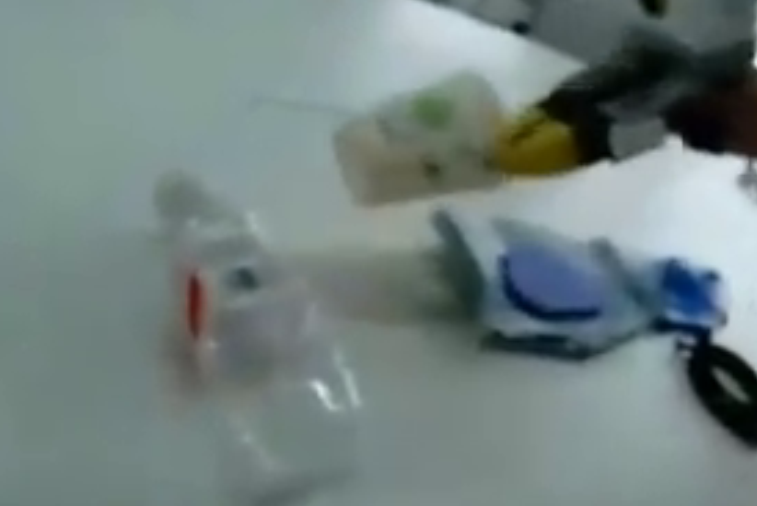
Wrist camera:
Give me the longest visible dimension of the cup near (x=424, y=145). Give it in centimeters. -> 9.1 centimeters
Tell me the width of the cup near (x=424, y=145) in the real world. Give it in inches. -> 2.3 inches
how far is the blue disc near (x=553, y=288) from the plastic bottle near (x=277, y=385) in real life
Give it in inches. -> 9.7 inches
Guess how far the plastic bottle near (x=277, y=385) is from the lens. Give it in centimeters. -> 26.6 centimeters
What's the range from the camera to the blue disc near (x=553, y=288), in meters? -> 0.444 meters
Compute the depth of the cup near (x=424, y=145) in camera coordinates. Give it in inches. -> 11.8 inches
